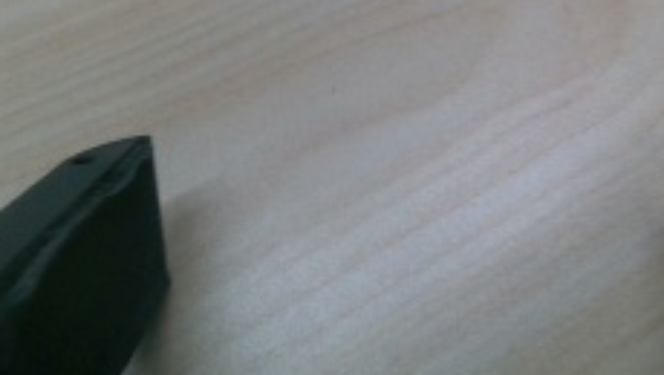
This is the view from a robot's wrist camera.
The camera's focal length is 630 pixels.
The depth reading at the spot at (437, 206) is 10.6 centimeters.
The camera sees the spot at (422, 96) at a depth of 11.4 centimeters.
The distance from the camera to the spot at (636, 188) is 10.6 centimeters.
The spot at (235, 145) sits 11.1 centimeters from the camera.
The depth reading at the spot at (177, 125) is 11.4 centimeters.
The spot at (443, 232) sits 10.4 centimeters from the camera.
